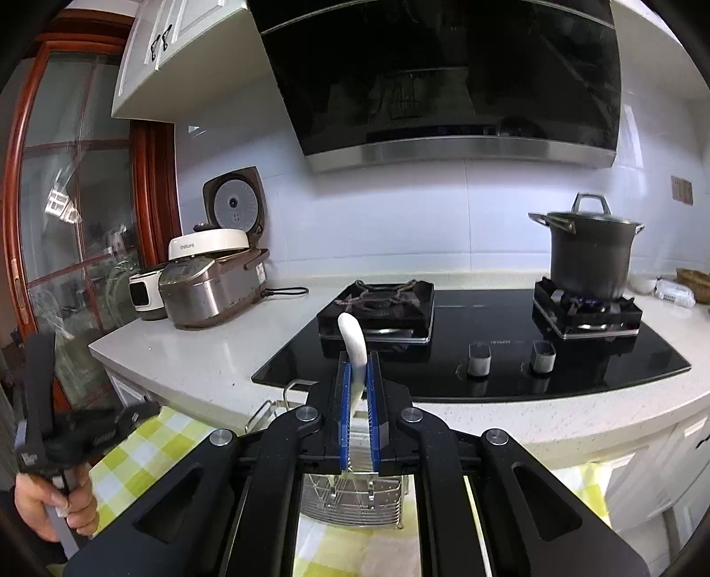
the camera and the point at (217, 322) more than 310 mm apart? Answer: Yes
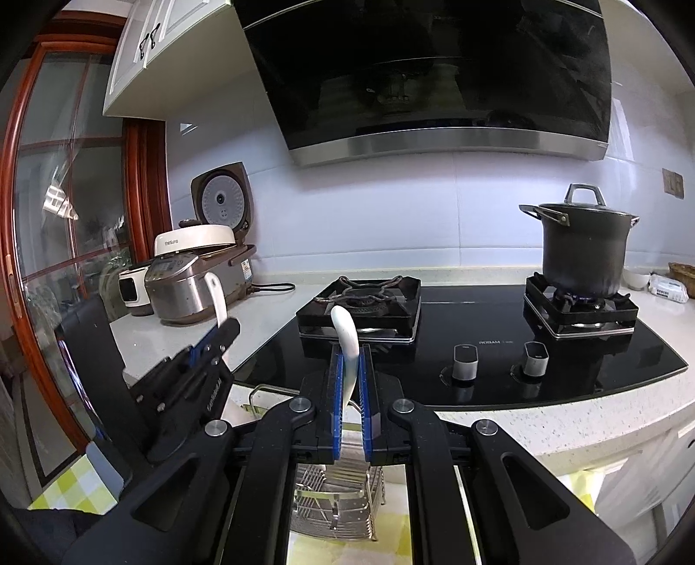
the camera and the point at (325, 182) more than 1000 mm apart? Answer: No
